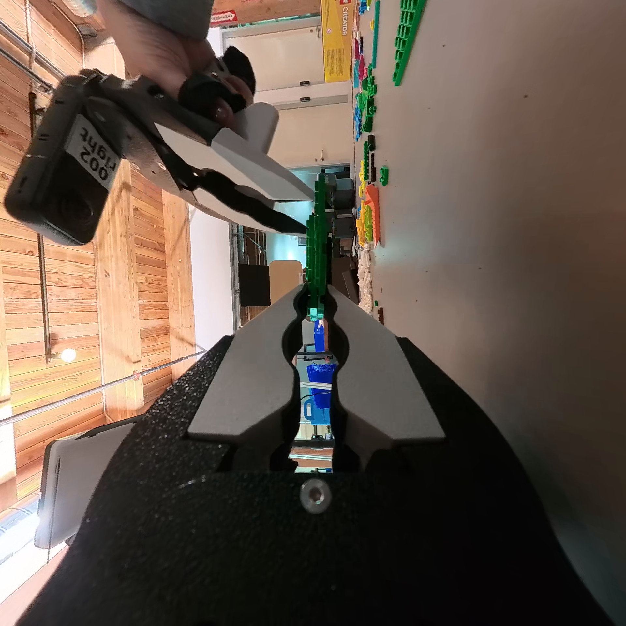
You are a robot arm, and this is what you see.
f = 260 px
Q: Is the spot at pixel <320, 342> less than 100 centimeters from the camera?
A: no
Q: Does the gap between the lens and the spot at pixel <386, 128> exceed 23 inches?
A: no
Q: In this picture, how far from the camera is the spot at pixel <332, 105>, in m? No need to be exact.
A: approx. 4.04 meters
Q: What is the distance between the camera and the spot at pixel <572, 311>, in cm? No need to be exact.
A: approx. 6 centimeters
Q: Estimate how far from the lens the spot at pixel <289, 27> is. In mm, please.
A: approx. 4035 millimeters
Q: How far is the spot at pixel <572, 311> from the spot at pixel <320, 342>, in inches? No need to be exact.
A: approx. 86 inches
